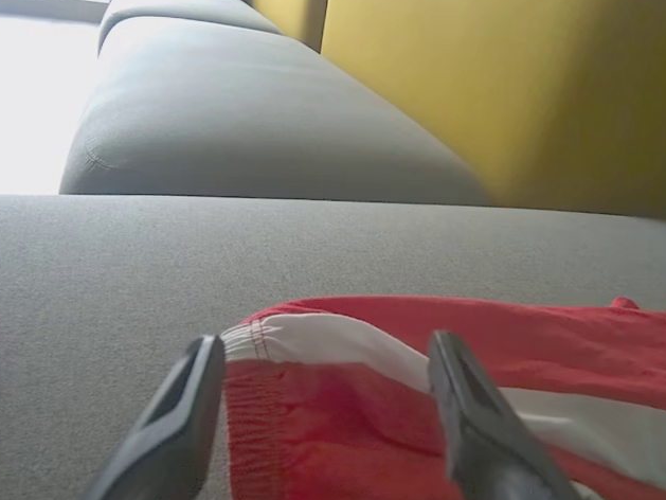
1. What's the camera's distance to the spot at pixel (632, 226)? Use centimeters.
57
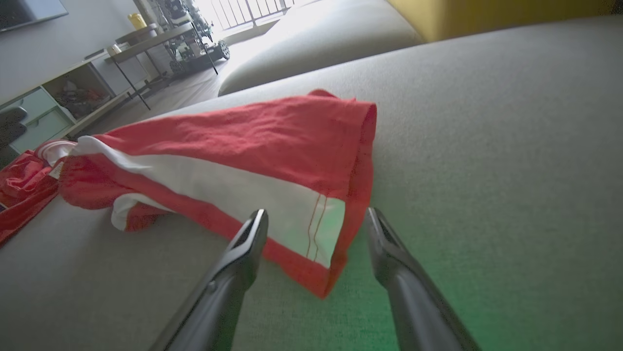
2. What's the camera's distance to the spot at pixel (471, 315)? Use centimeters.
12
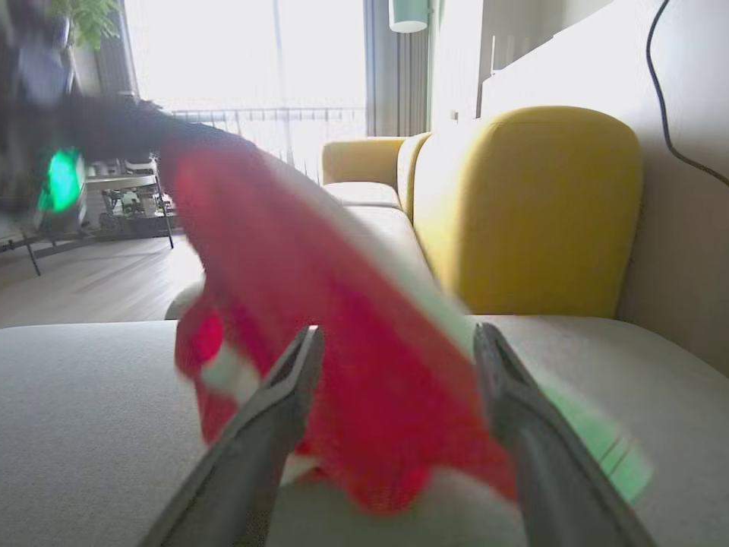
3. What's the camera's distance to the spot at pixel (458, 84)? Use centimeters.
224
